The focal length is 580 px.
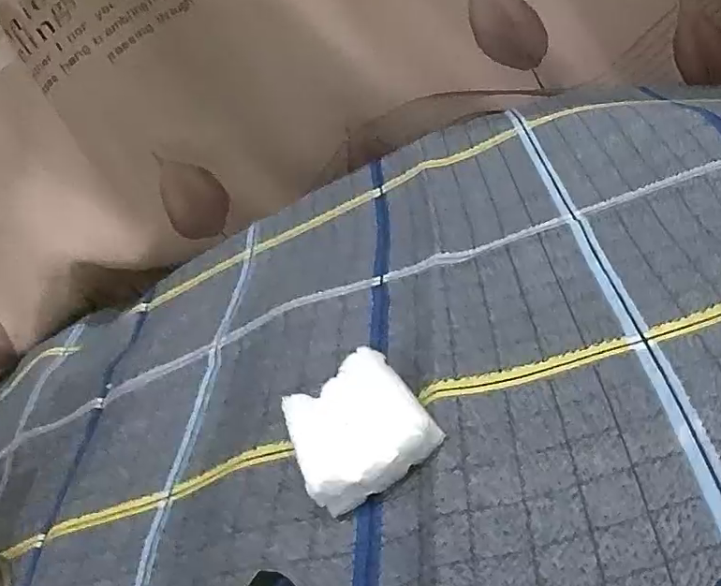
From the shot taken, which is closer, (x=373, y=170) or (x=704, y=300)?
(x=704, y=300)

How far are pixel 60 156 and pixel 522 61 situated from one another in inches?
14.66

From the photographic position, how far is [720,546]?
0.106m

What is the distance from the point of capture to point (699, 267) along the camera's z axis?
0.199 meters

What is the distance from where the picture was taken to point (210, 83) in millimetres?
395

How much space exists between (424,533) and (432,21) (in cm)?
36.1

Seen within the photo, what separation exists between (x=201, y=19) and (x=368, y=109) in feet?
0.467

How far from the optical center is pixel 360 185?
0.410m

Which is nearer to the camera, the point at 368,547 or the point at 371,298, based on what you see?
the point at 368,547

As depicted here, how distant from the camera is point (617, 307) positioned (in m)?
0.203

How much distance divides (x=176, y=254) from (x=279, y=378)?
24.5 cm

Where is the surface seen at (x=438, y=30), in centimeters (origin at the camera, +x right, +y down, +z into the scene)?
(4.6, -19.7, 39.6)

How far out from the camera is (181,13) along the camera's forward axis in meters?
0.354

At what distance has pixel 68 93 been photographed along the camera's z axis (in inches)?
15.14

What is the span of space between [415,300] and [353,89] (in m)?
0.207

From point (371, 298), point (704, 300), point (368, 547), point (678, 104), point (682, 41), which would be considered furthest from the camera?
point (682, 41)

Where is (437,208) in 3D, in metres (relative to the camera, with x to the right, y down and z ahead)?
(0.044, -0.050, 0.338)

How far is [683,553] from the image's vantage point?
0.110m

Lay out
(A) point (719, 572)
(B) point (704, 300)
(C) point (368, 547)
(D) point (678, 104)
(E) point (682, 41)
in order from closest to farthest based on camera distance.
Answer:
(A) point (719, 572) < (C) point (368, 547) < (B) point (704, 300) < (D) point (678, 104) < (E) point (682, 41)

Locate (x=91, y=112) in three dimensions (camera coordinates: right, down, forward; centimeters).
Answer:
(-21.4, -14.7, 40.1)

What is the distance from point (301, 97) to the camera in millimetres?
407

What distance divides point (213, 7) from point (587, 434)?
1.162 ft

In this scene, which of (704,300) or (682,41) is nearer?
(704,300)
